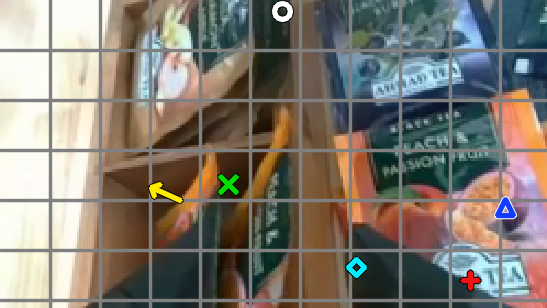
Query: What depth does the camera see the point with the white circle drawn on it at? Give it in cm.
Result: Approximately 15.0 cm.
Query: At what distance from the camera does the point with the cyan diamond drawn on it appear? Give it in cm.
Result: Approximately 9.7 cm.
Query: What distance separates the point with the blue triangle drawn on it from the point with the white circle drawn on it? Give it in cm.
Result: Approximately 9.2 cm.
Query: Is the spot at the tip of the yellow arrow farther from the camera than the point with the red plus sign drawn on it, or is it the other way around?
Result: The spot at the tip of the yellow arrow.
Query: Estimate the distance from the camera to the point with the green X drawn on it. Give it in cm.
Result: Approximately 16.8 cm.
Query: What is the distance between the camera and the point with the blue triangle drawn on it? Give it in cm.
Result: Approximately 15.7 cm.
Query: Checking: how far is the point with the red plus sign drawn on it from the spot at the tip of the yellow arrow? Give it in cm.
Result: Approximately 11.1 cm.
